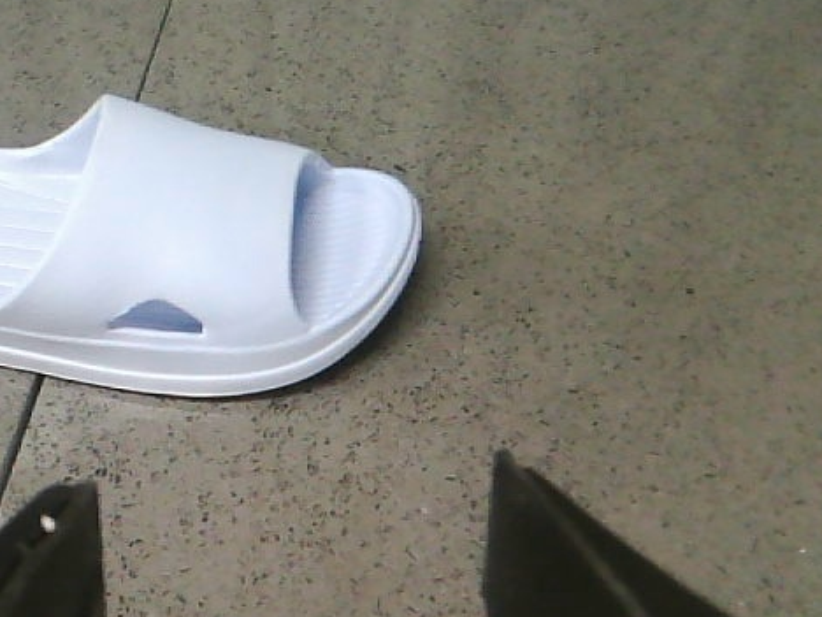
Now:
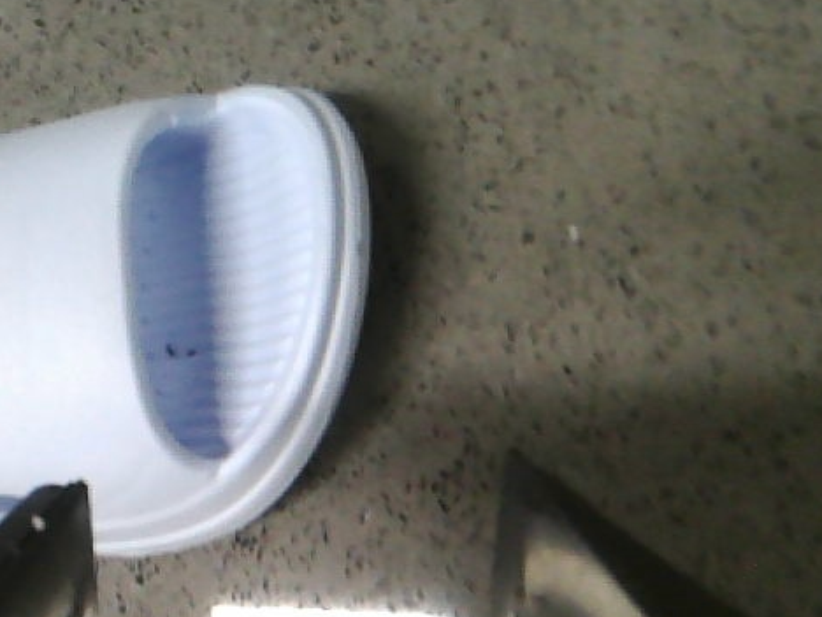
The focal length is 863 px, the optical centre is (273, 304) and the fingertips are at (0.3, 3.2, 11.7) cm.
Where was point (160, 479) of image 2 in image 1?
[275, 320]
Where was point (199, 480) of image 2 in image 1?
[298, 329]
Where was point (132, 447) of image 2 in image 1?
[270, 293]
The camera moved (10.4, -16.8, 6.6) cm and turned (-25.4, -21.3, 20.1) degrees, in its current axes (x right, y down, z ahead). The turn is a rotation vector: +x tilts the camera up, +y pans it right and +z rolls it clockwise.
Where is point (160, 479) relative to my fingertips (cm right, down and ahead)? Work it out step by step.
Same point in image 1: (275, 320)
Lens distortion: small
With the camera's turn undone = (275, 320) rotated by (25.4, 21.3, -20.1) degrees = (558, -164)
Disparity in y = -164 - 479 = -643 px
Pixels from centre = -164 - 304 = -468 px
Depth = (focal length * move down - pixels from centre * move ahead) / disparity = (863 * (-16.8) - (-468) * 6.6) / (-643) = (-14498.4 - (-3088.8)) / (-643) = -11409.6 / (-643) = 17.7 cm
Right of the camera = (x - centre x) * depth / focal length = (160 - 273) * 17.7 / 863 = -2.3 cm
Down from the camera = (y - centre y) * depth / focal length = (479 - 304) * 17.7 / 863 = 3.6 cm
From the fingertips = (right, down, depth) - fingertips = (-2.3, 3.6, 17.7) - (0.3, 3.2, 11.7) = (-2.6, 0.4, 6.0) cm
Would the fingertips close on that exact spot? no
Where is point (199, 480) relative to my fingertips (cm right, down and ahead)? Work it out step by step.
Same point in image 1: (298, 329)
Lens distortion: small
With the camera's turn undone = (298, 329) rotated by (25.4, 21.3, -20.1) degrees = (589, -166)
Disparity in y = -166 - 480 = -646 px
Pixels from centre = -166 - 304 = -470 px
Depth = (focal length * move down - pixels from centre * move ahead) / disparity = (863 * (-16.8) - (-470) * 6.6) / (-646) = (-14498.4 - (-3102)) / (-646) = -11396.4 / (-646) = 17.6 cm
Right of the camera = (x - centre x) * depth / focal length = (199 - 273) * 17.6 / 863 = -1.5 cm
Down from the camera = (y - centre y) * depth / focal length = (480 - 304) * 17.6 / 863 = 3.6 cm
From the fingertips = (right, down, depth) - fingertips = (-1.5, 3.6, 17.6) - (0.3, 3.2, 11.7) = (-1.8, 0.4, 5.9) cm
Would the fingertips close on that exact spot? no
